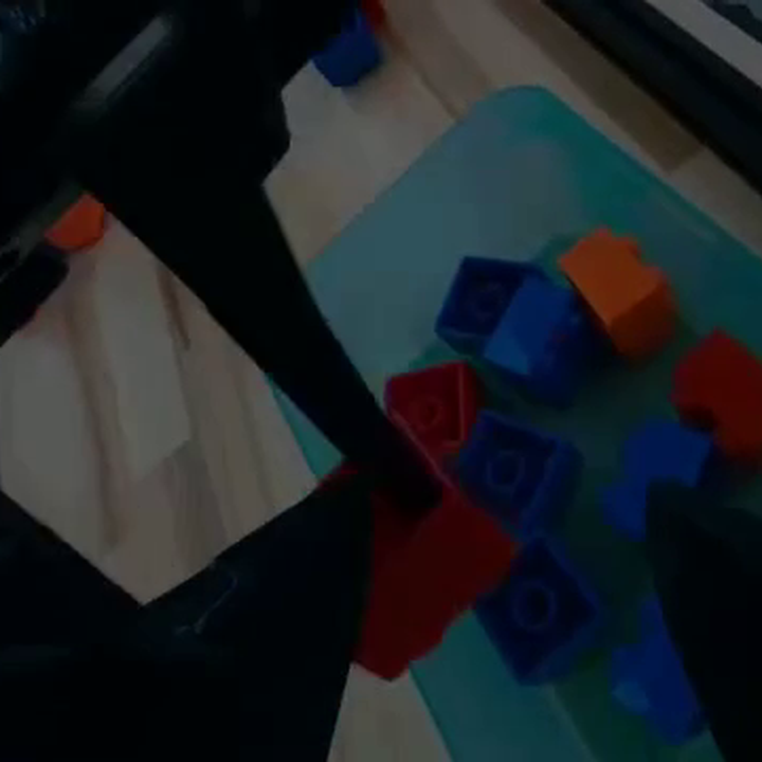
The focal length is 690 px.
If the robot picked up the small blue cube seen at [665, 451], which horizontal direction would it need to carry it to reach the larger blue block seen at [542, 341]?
left
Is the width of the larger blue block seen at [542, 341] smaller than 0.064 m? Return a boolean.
true
